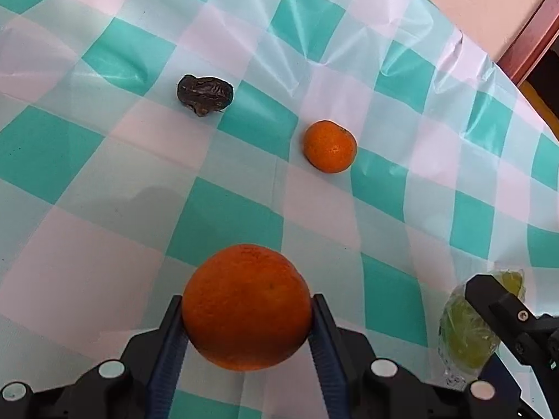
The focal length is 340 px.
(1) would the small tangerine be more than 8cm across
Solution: no
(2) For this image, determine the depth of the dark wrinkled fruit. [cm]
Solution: About 21.0cm from the camera.
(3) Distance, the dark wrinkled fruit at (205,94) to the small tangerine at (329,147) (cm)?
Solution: ~9.6cm
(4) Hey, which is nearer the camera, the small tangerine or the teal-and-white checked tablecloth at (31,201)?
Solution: It looks like the teal-and-white checked tablecloth is nearer.
